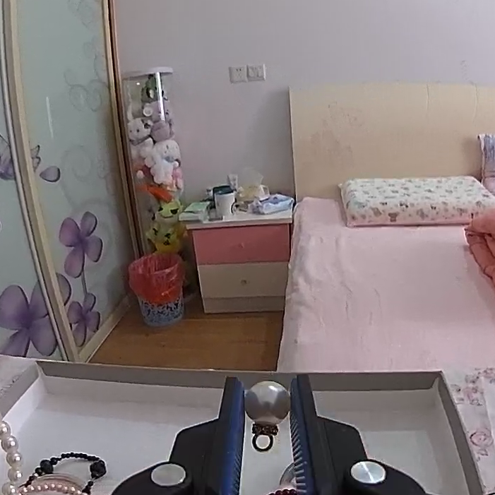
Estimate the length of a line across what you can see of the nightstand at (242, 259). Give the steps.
Real size: about 45.0 cm
Endpoints: (239, 216), (247, 311)
Apparent size = sqrt((247 - 239)^2 + (311 - 216)^2) = 95 px
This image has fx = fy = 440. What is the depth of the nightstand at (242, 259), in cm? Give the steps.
Depth = focal length * real size / apparent size = 440 * 45.0 / 95 = 208.4 cm
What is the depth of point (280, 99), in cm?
200.9
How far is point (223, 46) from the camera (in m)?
1.931
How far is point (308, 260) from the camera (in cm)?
142.2
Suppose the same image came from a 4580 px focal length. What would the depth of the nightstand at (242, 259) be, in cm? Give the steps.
Depth = focal length * real size / apparent size = 4580 * 45.0 / 95 = 2169.5 cm
